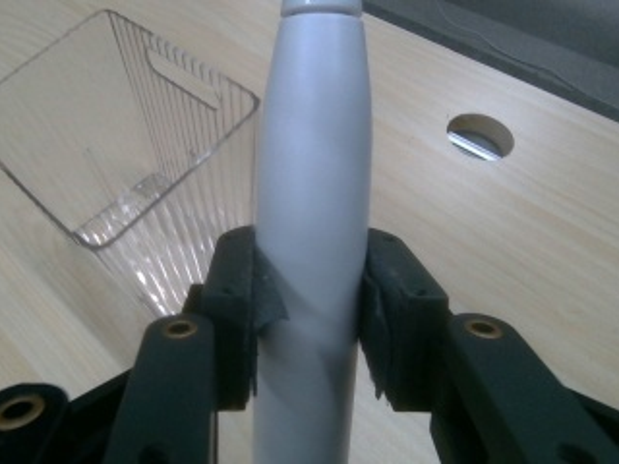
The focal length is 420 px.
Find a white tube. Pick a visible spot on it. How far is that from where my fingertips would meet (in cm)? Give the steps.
Where the fingertips would meet: at (299, 256), depth ≈ 11.2 cm
White tube: at (316, 124), depth ≈ 8.4 cm
Forward = object depth - fingertip depth = 8.4 - 11.2 = -2.8 cm
Right of the fingertips ≈ 0.1 cm
Down from the fingertips ≈ -2.8 cm
Total distance = √(forward² + right² + down²) = √((-2.8)² + 0.1² + (-2.8)²) = 4.0 cm
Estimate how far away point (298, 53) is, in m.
0.084
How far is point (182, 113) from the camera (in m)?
0.224
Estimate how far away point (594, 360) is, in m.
0.232
